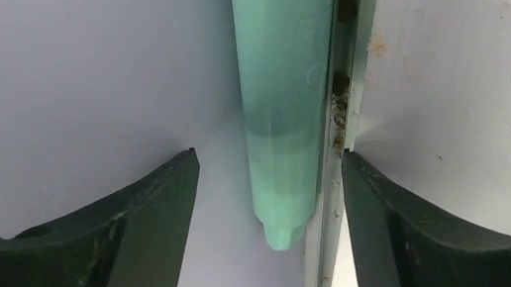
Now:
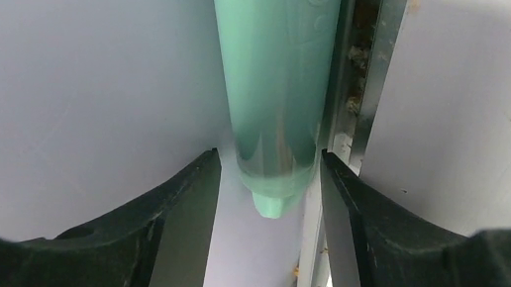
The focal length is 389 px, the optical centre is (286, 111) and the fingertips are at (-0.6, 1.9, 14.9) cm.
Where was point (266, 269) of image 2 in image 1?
out of view
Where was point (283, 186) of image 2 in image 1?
[292, 216]
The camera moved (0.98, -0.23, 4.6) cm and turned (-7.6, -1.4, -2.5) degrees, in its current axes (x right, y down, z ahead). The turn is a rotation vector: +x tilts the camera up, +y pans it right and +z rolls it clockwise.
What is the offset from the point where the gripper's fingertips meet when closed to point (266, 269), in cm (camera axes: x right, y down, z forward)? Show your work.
Same point in image 1: out of view, so can't triangulate
Depth ≈ 26.6 cm
Right of the camera = (x − centre x) × depth / focal length = (266 − 286) × 26.6 / 389 = -1.4 cm
Down from the camera = (y − centre y) × depth / focal length = (269 − 111) × 26.6 / 389 = 10.8 cm
Offset = (right, down, depth) − fingertips = (-1.4, 10.8, 26.6) − (-0.6, 1.9, 14.9) = (-0.8, 8.9, 11.7) cm
Between the fingers? no
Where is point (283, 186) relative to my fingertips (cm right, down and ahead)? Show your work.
Same point in image 1: (292, 216)
Lens distortion: small
Corrected for the turn = (292, 216) rotated by (7.6, 1.4, 2.5) degrees = (298, 163)
Disparity in y = 163 − 186 = -23 px
Pixels from centre = 163 − 111 = 52 px
Depth = (focal length × move down − pixels from centre × move ahead) / disparity = (389 × (-0.23) − 52 × 4.6) / (-23) = (-89.47 − 239.2) / (-23) = -328.67 / (-23) = 14.3 cm
Right of the camera = (x − centre x) × depth / focal length = (283 − 286) × 14.3 / 389 = -0.1 cm
Down from the camera = (y − centre y) × depth / focal length = (186 − 111) × 14.3 / 389 = 2.8 cm
Offset = (right, down, depth) − fingertips = (-0.1, 2.8, 14.3) − (-0.6, 1.9, 14.9) = (0.5, 0.9, -0.6) cm
Between the fingers? yes
